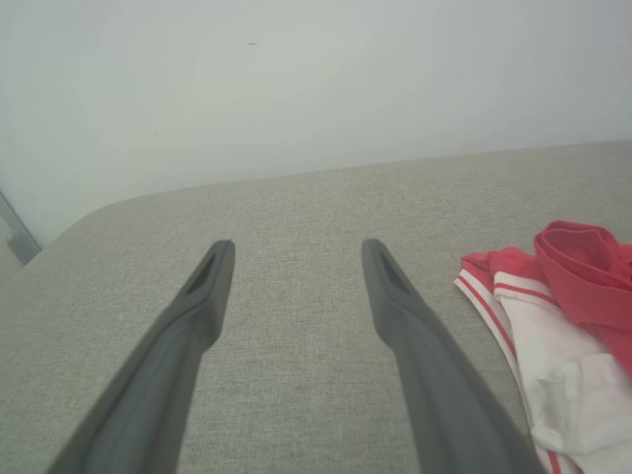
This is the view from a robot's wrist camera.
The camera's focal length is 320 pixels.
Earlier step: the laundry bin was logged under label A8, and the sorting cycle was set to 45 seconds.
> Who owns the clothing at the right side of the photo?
The photo can't tell us who owns it.
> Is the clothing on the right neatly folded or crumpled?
Crumpled
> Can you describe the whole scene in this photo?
A red and white piece of clothing lies bunched up at the right side of a plain grey surface. Two grey gripper fingers reach in from the bottom of the view, and a pale, plain wall stands behind the surface.
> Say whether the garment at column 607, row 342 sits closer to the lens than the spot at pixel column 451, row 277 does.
yes
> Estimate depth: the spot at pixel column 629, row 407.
15.1 cm
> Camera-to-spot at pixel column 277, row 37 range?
50.1 cm
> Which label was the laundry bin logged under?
The laundry bin was logged under label A8.
